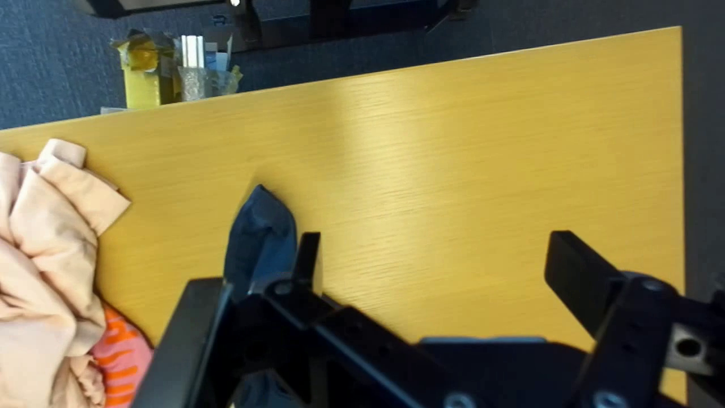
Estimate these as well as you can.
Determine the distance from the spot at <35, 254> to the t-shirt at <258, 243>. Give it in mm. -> 211 mm
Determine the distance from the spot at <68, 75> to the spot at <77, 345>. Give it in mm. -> 1019 mm
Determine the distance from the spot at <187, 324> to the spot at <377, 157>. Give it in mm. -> 381 mm
